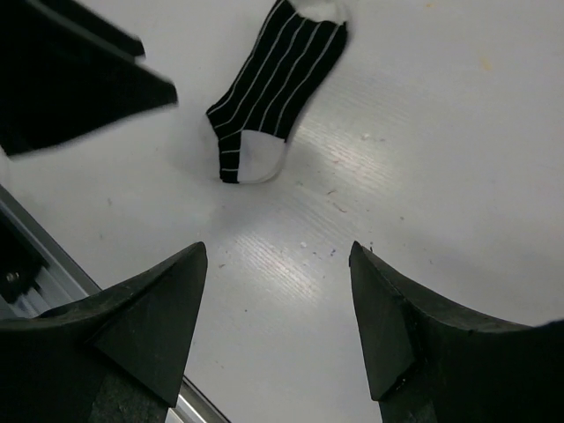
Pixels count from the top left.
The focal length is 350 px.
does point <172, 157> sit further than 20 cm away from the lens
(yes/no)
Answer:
yes
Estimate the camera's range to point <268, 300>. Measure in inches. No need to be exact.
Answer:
12 in
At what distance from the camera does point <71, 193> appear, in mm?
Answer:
414 mm
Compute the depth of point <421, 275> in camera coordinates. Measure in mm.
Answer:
268 mm
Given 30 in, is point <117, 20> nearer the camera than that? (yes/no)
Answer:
yes
